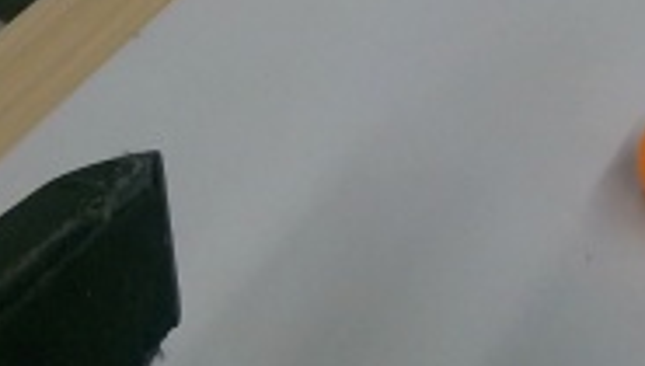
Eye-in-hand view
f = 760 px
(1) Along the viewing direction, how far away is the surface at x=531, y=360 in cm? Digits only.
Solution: 25.0
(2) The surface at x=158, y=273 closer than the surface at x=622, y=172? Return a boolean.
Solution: true
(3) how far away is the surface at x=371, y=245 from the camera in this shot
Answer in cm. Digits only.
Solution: 28.9
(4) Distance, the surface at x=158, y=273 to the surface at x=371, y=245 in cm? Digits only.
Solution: 20.9
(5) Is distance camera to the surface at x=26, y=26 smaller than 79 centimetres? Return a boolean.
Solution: true
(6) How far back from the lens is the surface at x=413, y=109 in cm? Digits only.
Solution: 31.5
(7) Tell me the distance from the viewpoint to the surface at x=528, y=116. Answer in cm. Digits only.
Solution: 29.8
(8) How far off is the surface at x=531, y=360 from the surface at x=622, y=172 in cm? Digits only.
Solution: 8.1
